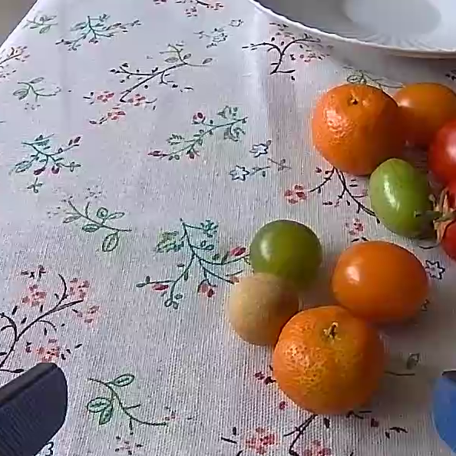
Suppose the picture is drawn on a screen starting at its top row. Which shows up first, the green fruit at [286, 250] or the orange at [328, 358]? Answer in JSON.
Answer:
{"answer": "the green fruit"}
Sliding the orange at [328, 358] straight sideways out of the frame, which way is the longer trip, left or right? Answer in JSON.
Answer:
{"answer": "left"}
To find the orange at [328, 358] in a copy of this photo flipped top-to-bottom, should you look on the left or right? Answer in JSON.
Answer:
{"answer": "right"}
Rejecting the object shown lower in the frame, which of the orange at [328, 358] or the green fruit at [286, 250] would be chosen? Answer in JSON.
Answer:
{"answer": "the green fruit"}
